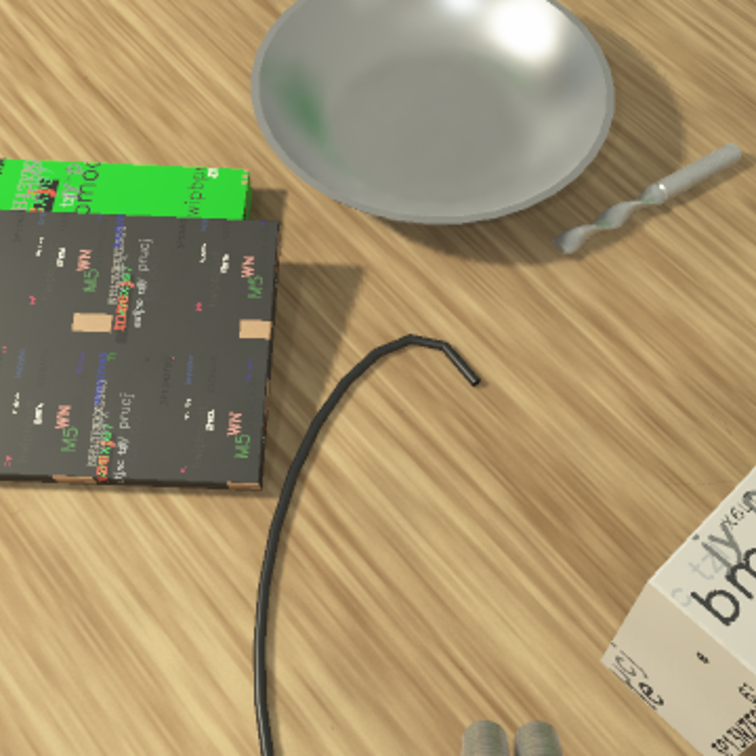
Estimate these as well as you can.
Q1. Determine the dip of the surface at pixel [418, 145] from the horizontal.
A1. 0 deg

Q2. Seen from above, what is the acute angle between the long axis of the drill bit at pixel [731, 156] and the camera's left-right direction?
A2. 33 deg

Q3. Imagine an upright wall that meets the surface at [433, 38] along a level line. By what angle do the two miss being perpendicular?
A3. 29 deg

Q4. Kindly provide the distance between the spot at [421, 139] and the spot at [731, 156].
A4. 4.6in

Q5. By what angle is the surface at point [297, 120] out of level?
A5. 38 deg

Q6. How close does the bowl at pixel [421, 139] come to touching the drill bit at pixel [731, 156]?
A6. 0.6in

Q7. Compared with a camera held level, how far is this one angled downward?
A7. 59 deg

